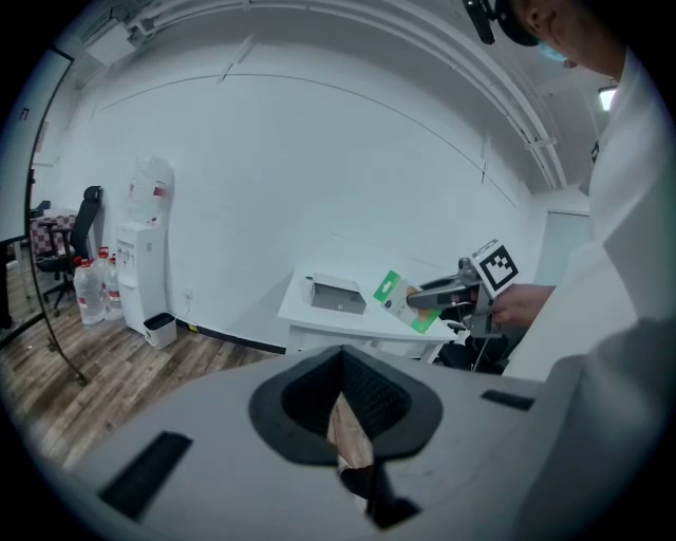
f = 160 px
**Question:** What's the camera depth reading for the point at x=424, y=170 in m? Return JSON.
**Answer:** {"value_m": 1.024}

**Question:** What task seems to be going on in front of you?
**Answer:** A person appears to be using a hand-held gripper to move a green and white packet near an open box on a white table.

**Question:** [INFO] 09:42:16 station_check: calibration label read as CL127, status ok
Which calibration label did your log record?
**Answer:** It recorded CL127.

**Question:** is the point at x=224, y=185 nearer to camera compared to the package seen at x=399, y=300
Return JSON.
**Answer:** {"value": false}

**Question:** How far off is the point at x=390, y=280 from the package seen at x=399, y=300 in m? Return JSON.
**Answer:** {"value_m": 0.043}

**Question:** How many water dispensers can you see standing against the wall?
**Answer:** There is one water dispenser against the wall.

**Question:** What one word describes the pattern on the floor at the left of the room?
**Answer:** Woodgrain

